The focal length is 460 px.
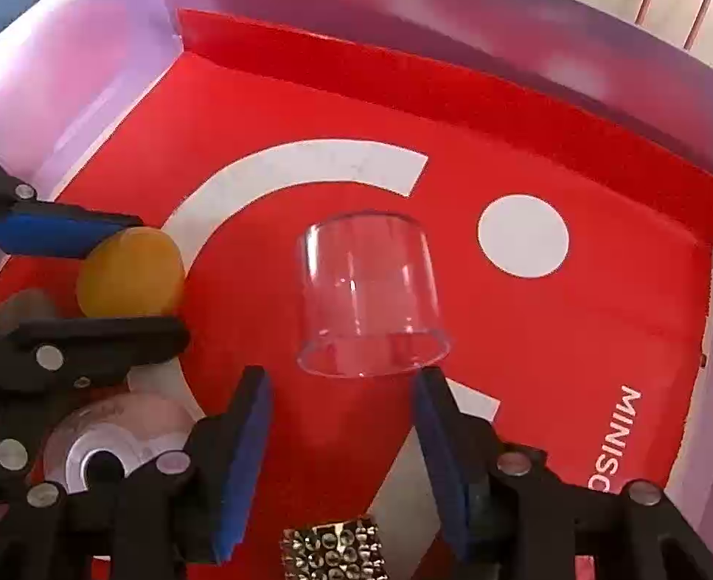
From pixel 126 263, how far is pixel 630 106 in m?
0.17

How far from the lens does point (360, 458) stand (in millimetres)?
123

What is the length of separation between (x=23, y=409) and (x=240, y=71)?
0.555 feet

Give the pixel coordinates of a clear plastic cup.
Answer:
(369, 297)

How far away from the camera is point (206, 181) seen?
164 millimetres

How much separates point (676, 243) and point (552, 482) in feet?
0.39

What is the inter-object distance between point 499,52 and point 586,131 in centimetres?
4.1

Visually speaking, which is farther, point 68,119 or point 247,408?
point 68,119

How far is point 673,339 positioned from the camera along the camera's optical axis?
12.7cm

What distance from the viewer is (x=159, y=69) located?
0.635 ft

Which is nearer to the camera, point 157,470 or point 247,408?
point 157,470

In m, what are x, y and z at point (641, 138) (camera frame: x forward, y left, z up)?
(0.129, -0.100, 0.051)

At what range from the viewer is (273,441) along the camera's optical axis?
12.6 cm

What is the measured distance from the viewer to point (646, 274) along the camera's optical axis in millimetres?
137

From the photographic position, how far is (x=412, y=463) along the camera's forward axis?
12.2cm

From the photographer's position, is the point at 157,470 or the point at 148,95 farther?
the point at 148,95

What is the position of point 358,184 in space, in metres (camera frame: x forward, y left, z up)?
(0.160, -0.001, 0.038)

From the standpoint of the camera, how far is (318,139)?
16.9 cm
